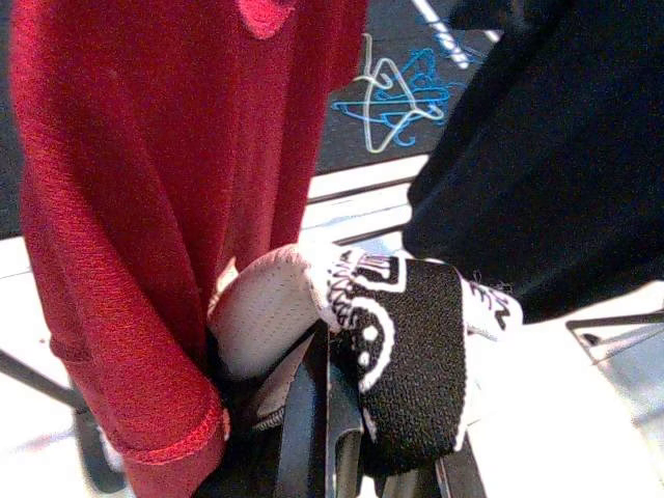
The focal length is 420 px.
Operator: Not the pixel distance, the real one: how far is the spot at (370, 296) from the spot at (88, 133)?
Robot: 7.1 centimeters.
Operator: How far into the scene is the black-and-white cloth at (405, 354), counting from the camera?
Robot: 6.8 centimeters.
